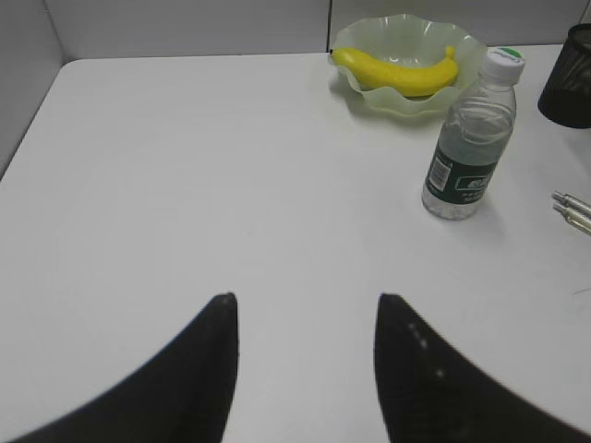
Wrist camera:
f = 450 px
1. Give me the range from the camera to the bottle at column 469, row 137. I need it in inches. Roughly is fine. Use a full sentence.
In camera coordinates, the bottle at column 469, row 137 has a depth of 16 in.
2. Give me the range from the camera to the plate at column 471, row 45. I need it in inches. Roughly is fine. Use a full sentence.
In camera coordinates, the plate at column 471, row 45 has a depth of 25 in.
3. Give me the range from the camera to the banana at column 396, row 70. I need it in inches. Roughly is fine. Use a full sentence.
In camera coordinates, the banana at column 396, row 70 has a depth of 23 in.
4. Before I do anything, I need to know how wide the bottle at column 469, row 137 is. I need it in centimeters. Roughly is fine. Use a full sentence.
Measured across, the bottle at column 469, row 137 comes to 6 cm.
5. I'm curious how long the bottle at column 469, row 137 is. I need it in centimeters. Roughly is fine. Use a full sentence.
In real life, the bottle at column 469, row 137 is about 17 cm long.
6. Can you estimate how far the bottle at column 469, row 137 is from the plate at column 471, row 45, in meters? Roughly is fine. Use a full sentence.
Between the plate at column 471, row 45 and the bottle at column 469, row 137, the distance is 0.30 m.
